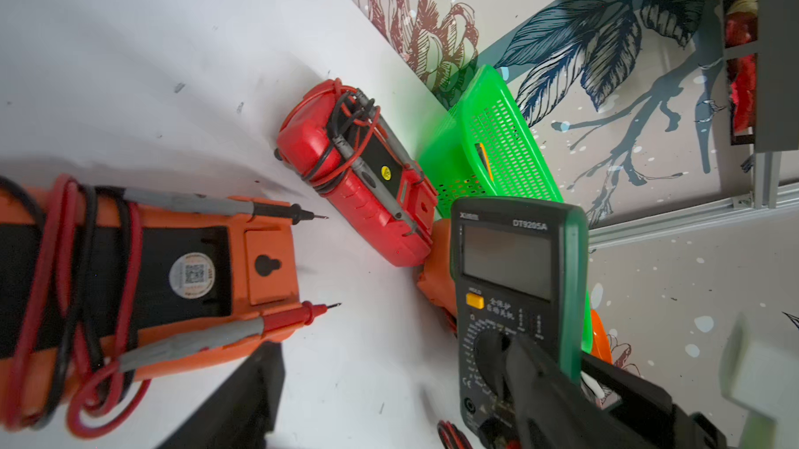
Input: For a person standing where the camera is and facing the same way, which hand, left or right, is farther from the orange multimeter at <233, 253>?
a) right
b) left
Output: a
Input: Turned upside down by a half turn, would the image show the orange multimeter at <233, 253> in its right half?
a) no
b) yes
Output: b
